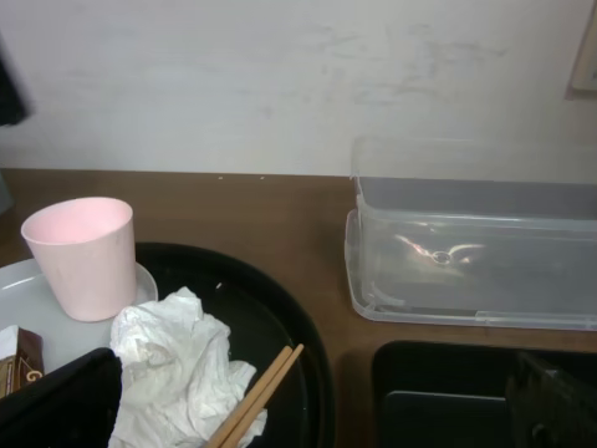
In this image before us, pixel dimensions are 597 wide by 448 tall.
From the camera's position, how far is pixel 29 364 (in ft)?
0.846

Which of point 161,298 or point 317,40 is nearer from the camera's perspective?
point 161,298

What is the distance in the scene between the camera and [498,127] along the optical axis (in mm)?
574

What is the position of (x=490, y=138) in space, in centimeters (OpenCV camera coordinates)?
(28.3, -12.6, 58.3)

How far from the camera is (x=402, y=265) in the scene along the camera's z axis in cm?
32.4

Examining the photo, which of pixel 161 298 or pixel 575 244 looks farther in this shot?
pixel 161 298

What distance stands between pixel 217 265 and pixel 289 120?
0.284 meters

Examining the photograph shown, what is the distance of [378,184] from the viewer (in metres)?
0.470

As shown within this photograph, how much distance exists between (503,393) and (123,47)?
0.595 m

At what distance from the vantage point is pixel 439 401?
0.273m

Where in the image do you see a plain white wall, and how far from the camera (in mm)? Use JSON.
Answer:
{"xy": [289, 75], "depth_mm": 559}

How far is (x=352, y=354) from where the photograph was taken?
315 millimetres

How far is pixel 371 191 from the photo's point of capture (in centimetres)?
40.6

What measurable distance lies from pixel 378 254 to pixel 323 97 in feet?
1.063

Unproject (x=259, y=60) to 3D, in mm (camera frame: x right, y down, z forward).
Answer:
(-53, -224, 552)

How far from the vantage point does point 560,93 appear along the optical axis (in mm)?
545

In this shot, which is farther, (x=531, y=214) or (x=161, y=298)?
(x=531, y=214)

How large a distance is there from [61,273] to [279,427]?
19.4cm
